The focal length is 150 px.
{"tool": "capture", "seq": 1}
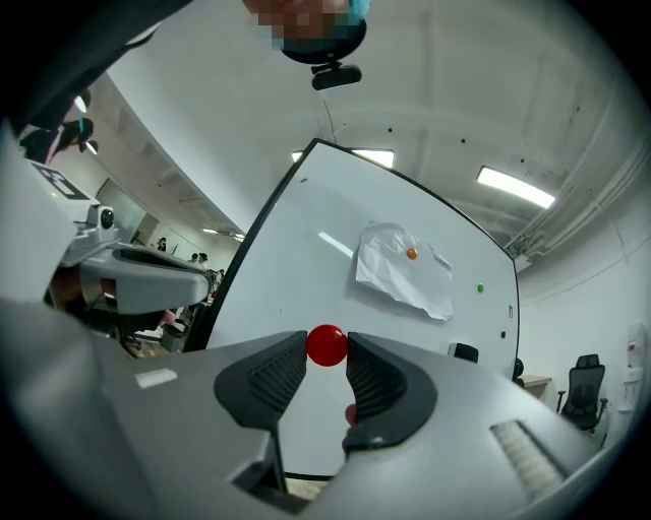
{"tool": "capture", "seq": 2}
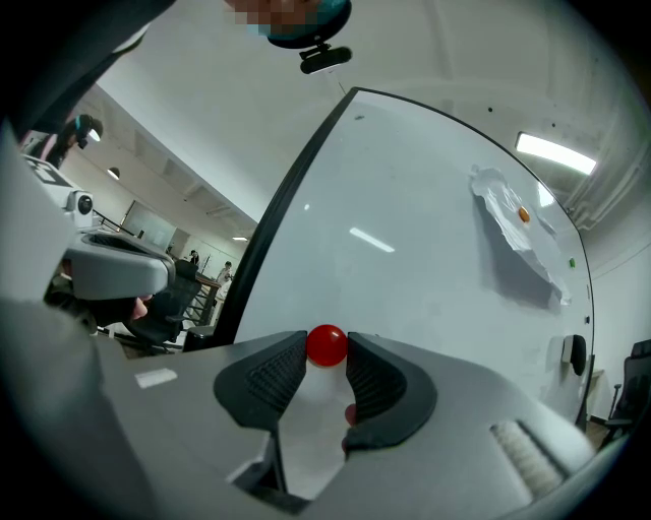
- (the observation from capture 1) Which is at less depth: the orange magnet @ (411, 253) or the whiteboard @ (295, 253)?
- It's the whiteboard.
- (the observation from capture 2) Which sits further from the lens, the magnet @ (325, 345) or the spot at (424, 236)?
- The spot at (424, 236) is farther.
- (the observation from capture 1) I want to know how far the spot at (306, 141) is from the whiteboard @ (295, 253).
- roughly 270.1cm
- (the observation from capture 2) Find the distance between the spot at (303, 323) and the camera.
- 10.9cm from the camera.
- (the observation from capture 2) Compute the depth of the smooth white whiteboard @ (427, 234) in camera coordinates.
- Estimated at 13.3cm.
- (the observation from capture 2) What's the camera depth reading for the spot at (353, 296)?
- It's roughly 11.6cm from the lens.
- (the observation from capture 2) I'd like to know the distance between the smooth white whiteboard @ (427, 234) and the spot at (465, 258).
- 5.0cm or so.
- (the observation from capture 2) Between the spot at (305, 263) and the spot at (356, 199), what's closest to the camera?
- the spot at (305, 263)
